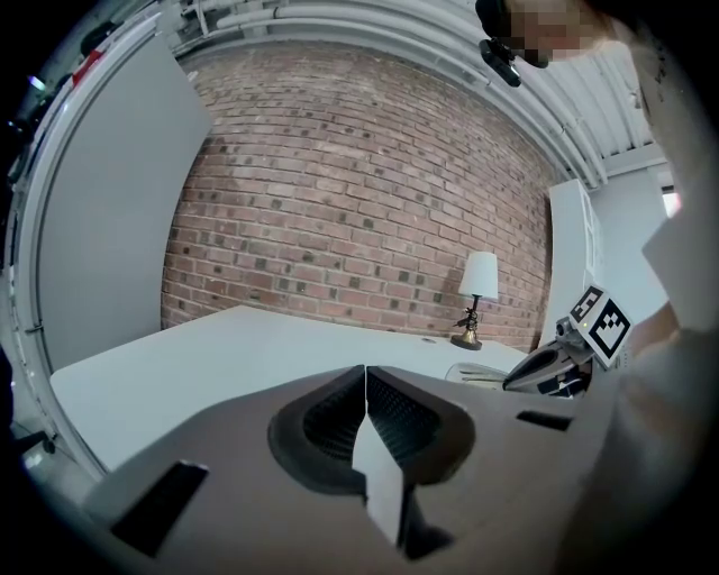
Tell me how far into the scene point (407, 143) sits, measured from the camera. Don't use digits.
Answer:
Sixty-three centimetres.
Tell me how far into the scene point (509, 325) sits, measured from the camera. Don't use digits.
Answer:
Eighty centimetres.
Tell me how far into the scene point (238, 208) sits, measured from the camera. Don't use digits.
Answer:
Fifty-three centimetres.
